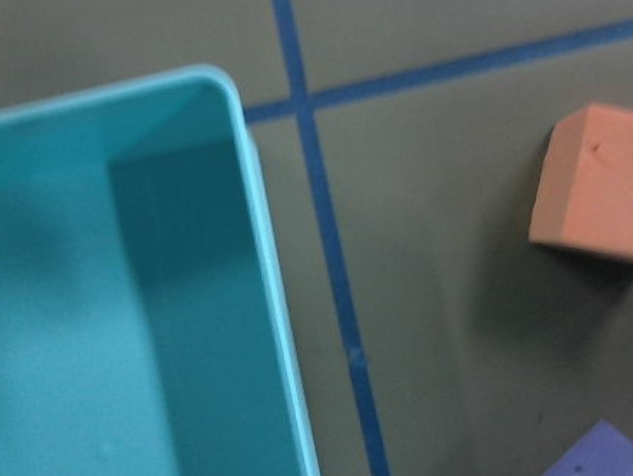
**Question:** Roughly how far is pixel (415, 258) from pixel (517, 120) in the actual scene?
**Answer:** Around 9.1 cm

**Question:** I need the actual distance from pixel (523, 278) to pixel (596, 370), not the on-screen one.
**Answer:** Around 6.3 cm

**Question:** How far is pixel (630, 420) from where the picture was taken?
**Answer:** Around 35.0 cm

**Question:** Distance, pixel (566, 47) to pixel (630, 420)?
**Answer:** Around 20.1 cm

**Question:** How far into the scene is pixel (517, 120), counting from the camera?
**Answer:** Around 35.1 cm

